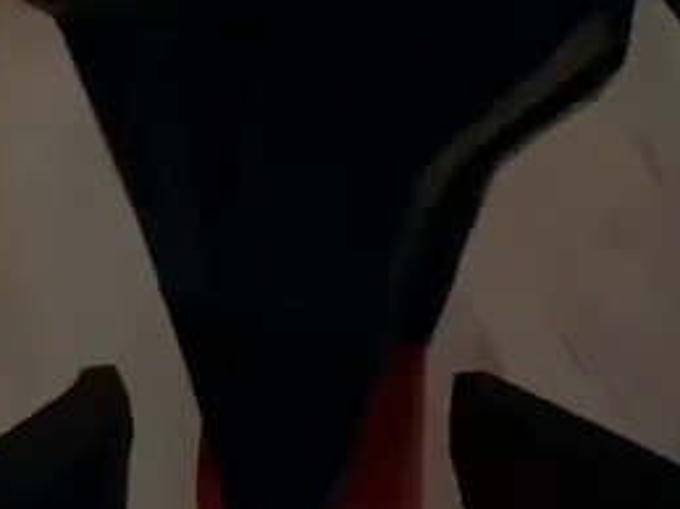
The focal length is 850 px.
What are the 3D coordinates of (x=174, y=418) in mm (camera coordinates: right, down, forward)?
(-50, 49, 249)

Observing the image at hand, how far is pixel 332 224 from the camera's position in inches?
3.63

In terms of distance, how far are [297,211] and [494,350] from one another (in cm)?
20.2

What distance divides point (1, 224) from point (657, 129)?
25.2cm

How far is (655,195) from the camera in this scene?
334 millimetres

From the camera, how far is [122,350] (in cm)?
25.7

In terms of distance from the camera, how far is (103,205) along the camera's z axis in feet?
0.927

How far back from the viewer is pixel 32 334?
9.96 inches

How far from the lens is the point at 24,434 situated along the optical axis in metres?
0.081

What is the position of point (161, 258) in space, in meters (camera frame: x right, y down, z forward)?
(-0.021, 0.000, 0.098)

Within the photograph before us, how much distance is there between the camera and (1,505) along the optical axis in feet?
0.214

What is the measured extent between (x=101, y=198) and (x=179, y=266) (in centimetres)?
19.8

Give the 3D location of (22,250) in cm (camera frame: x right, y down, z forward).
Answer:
(-10.4, -0.1, 26.7)

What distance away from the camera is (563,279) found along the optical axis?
0.305m

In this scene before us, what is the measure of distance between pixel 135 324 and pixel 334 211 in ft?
0.603

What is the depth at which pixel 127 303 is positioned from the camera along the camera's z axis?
265 millimetres

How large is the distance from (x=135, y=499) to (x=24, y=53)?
17.6 centimetres

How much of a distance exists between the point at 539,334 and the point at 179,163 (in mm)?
217
